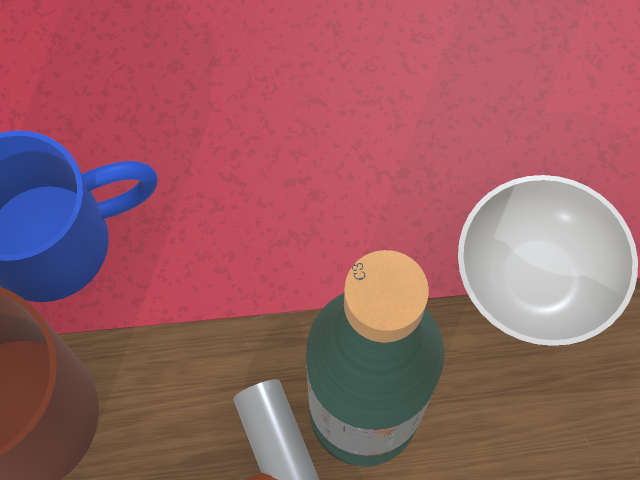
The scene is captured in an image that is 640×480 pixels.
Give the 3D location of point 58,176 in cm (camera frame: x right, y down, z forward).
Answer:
(-14.8, -3.6, 64.4)

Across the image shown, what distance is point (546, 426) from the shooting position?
0.620m

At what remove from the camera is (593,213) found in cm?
63.9

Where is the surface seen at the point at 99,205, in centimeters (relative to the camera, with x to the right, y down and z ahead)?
(-12.4, -1.9, 63.8)

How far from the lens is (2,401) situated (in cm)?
62.0

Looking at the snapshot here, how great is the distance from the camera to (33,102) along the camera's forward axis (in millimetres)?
684

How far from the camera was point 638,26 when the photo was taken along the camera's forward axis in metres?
0.701

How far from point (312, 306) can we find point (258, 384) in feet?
0.206

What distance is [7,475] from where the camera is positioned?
0.550 meters

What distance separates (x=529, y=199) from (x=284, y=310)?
0.501ft

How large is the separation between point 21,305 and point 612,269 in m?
0.320

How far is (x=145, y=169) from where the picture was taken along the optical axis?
1.997 ft

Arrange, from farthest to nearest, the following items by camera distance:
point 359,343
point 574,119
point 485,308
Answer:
point 574,119
point 485,308
point 359,343

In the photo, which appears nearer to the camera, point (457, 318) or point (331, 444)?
point (331, 444)

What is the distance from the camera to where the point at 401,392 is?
469 mm

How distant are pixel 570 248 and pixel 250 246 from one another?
0.183 metres

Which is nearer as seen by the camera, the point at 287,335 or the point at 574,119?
the point at 287,335
